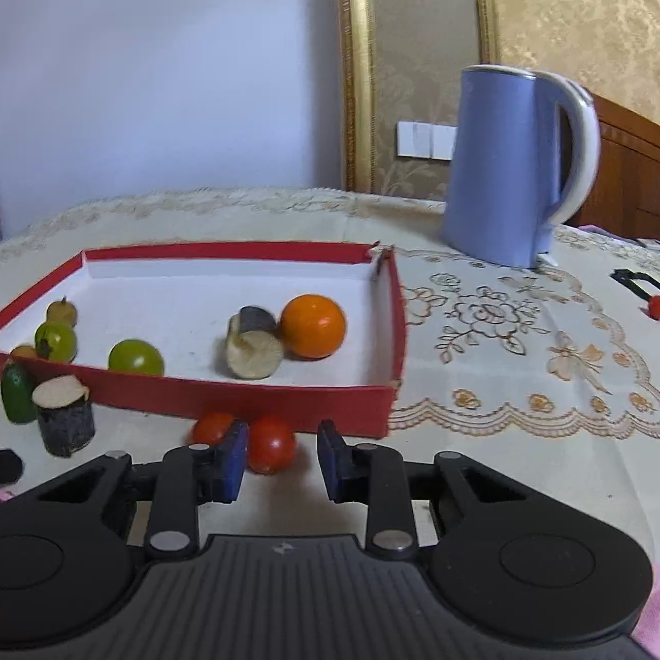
Would an on-camera flash light the red cherry tomato at (208, 431) more strongly than the blue kettle?
yes
Suppose the planner mirrors the frame horizontally. Which side, right or left, holds the blue kettle?
left
With x increasing rightward in the image, would sorting the list [the orange at (312, 322), the blue kettle] by ascending x leave it unchanged?
yes
If you cropped inward from the left edge of this photo, which would be cut off first, the red cherry tomato at (208, 431) or the orange at (312, 322)?
the red cherry tomato
Suppose I mirror this picture across its horizontal axis. Would the red box at (191, 285) then appear on the right or left?
left
